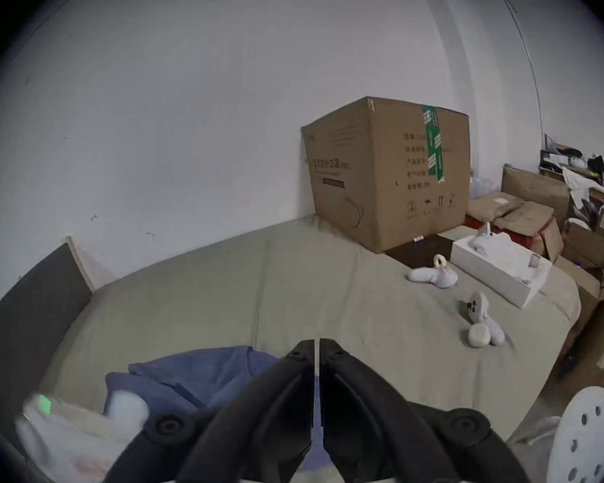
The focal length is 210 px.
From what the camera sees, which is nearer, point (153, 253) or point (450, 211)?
point (450, 211)

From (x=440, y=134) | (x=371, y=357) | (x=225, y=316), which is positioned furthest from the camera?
(x=440, y=134)

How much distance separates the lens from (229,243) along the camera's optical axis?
0.987 meters

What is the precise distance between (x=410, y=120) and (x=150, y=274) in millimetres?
1231

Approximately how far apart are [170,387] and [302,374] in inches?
16.31

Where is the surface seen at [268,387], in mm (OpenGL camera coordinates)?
(-13, -53, -64)

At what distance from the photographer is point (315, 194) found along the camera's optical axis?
1106 millimetres

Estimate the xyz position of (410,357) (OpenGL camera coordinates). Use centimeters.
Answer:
(19.0, -20.3, -29.4)

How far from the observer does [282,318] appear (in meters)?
0.455

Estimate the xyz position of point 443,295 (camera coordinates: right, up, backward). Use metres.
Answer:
(0.337, -0.125, -0.409)

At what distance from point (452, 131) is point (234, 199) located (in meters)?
1.019

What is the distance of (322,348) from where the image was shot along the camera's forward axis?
0.308 feet

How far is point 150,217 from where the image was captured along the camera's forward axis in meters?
0.905

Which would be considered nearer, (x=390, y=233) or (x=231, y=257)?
(x=390, y=233)

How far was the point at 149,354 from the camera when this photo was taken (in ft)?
1.258

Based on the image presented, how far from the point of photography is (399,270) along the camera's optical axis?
21.36 inches

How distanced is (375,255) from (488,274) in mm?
352

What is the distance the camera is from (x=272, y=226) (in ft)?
3.575

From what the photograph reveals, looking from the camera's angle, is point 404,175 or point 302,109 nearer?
point 404,175

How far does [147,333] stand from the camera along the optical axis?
45.8 centimetres

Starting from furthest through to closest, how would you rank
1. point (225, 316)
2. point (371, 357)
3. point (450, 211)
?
point (450, 211)
point (225, 316)
point (371, 357)

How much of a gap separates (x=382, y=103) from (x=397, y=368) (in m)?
0.637

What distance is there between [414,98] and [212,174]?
1.370 metres
